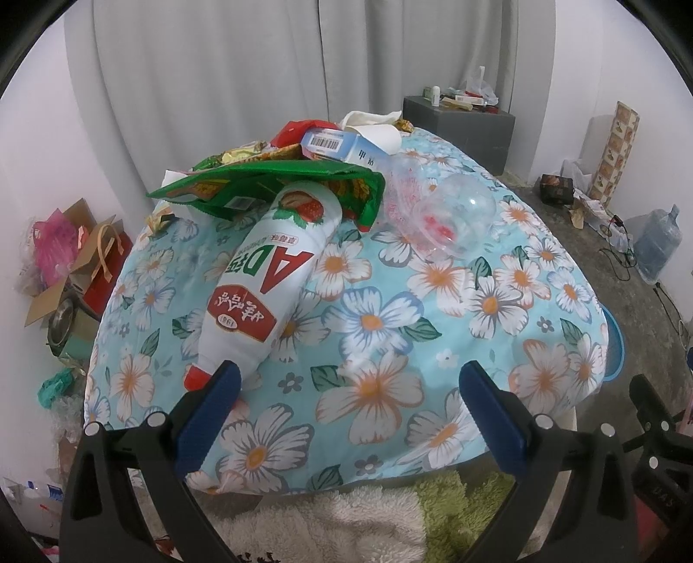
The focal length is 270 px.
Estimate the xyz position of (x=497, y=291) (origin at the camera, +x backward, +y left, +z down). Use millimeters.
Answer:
(-198, -125, 0)

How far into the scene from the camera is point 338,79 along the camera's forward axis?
3.007 ft

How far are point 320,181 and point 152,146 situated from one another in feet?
3.996

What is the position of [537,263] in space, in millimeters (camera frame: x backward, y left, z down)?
(-216, -190, -28)

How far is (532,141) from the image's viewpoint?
1.064m

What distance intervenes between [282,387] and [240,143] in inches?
47.75

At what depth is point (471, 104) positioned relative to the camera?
3.162ft

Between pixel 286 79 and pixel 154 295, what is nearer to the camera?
pixel 154 295

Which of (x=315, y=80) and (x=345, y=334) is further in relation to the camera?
(x=315, y=80)

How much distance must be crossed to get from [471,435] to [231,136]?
1.303 meters

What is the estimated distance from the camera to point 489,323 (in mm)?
181

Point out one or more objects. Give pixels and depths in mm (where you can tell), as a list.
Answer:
- clear plastic bottle (438, 216)
- white AD milk bottle (264, 282): 173 mm
- blue-white box (338, 144): 213 mm
- green snack bag (269, 186): 262 mm
- flowered cloth (390, 328): 189 mm

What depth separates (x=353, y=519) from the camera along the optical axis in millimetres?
144

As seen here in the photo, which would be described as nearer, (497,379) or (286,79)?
(497,379)

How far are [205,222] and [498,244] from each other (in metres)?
0.352

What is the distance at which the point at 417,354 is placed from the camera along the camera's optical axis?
17.4 centimetres

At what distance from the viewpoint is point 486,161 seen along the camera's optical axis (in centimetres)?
118.9

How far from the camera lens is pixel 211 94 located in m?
0.800
